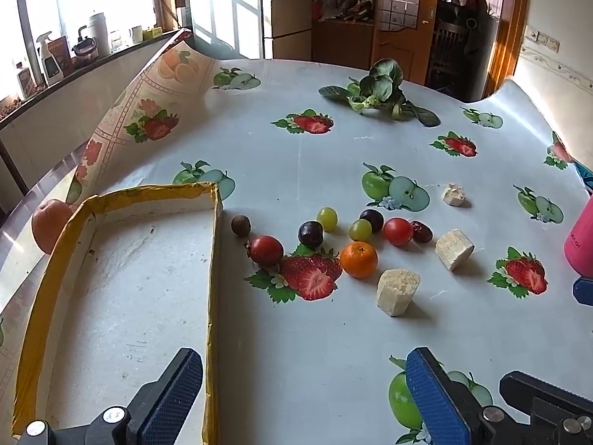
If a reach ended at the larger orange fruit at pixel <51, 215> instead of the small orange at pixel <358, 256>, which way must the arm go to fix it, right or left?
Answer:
Right
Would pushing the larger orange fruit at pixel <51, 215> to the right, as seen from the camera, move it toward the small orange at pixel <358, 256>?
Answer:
Yes
